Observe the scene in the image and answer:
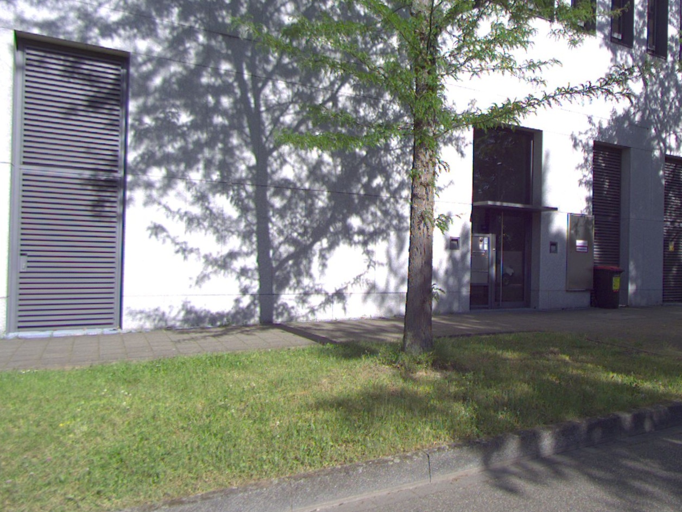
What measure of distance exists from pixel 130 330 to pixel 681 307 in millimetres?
12082

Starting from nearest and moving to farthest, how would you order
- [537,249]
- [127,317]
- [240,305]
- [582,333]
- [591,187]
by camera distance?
1. [582,333]
2. [127,317]
3. [240,305]
4. [537,249]
5. [591,187]

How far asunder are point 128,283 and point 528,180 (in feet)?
30.0

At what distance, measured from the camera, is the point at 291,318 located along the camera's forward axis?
401 inches

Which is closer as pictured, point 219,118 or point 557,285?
point 219,118

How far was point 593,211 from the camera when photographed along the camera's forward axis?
13.8 meters

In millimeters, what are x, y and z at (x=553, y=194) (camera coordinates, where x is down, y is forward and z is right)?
(-1461, 12795, 5300)

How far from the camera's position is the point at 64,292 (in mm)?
9115

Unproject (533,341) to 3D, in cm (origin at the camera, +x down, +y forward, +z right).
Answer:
(126, 788, 294)

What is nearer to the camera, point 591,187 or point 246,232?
point 246,232

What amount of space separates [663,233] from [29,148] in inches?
614

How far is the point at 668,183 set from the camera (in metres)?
14.9

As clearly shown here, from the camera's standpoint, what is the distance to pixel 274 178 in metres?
10.1

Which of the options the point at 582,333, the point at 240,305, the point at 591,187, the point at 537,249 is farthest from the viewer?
the point at 591,187

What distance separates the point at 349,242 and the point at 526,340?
4077 millimetres

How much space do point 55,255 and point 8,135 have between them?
184 cm

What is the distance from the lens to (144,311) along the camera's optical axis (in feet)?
30.3

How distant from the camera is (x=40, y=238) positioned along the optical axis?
8.98m

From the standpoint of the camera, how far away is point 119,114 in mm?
9329

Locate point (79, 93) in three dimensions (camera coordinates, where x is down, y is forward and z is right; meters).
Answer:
(-2.50, 9.15, -4.13)

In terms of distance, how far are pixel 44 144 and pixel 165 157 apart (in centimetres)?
170

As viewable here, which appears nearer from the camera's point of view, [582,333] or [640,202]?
[582,333]

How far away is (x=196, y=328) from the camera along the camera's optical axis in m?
9.08
